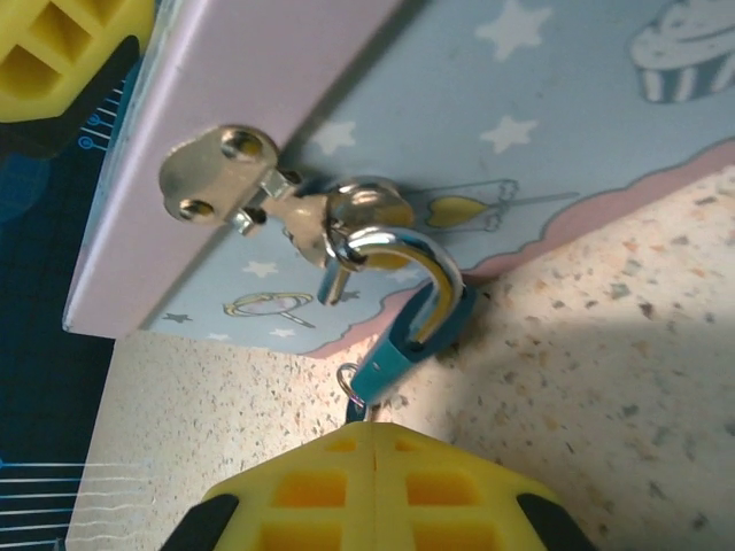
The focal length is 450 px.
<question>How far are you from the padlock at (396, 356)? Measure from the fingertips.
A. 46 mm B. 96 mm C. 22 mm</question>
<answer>C</answer>
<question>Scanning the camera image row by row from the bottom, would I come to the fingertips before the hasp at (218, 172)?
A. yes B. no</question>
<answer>A</answer>
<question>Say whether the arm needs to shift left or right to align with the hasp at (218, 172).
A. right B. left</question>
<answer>B</answer>
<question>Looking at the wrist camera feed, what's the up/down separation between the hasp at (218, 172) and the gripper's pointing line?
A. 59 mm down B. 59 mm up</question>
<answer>B</answer>
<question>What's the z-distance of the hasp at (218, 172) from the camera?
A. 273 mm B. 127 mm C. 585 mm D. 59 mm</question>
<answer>D</answer>
